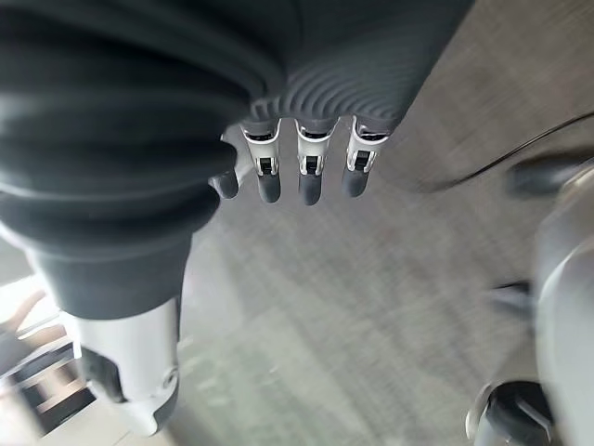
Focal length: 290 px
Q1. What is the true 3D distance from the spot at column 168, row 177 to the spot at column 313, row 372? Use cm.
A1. 117.2 cm.

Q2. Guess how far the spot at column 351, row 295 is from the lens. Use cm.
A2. 84.0 cm.

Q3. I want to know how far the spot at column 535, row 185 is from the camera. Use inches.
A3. 19.5 in.

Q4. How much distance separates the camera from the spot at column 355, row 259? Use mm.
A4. 783 mm.

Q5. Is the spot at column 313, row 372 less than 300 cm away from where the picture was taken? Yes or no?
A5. Yes.

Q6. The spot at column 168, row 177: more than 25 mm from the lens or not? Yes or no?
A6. Yes.

